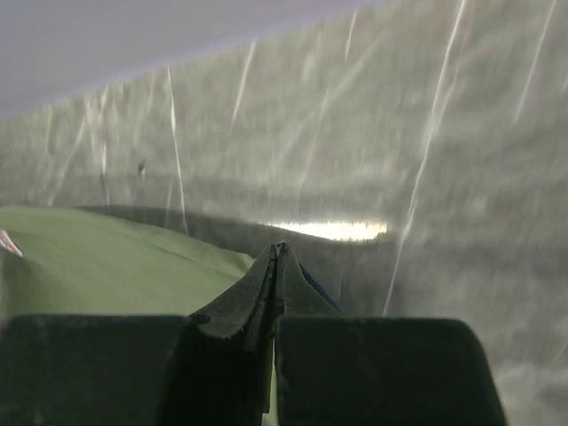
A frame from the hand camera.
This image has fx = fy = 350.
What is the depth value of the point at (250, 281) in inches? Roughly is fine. 4 inches
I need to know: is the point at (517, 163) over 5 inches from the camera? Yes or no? Yes
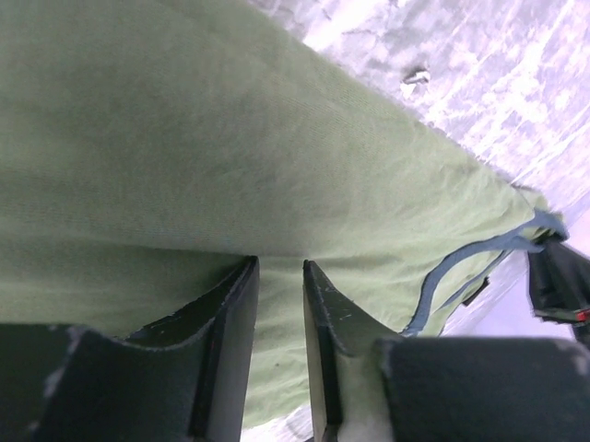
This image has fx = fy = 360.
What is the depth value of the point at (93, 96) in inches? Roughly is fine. 3 inches
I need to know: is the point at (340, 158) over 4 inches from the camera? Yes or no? Yes
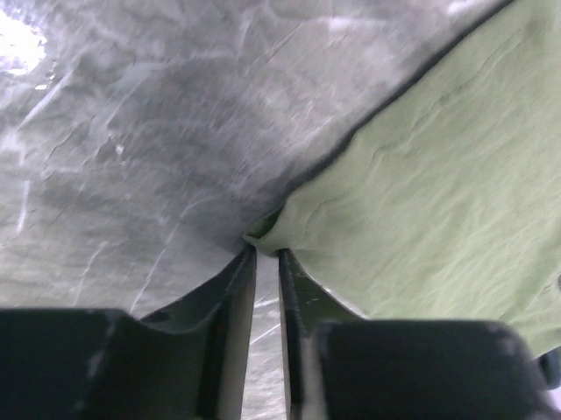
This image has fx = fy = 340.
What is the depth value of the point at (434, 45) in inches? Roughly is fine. 5 inches
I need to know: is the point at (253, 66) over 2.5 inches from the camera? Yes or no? Yes
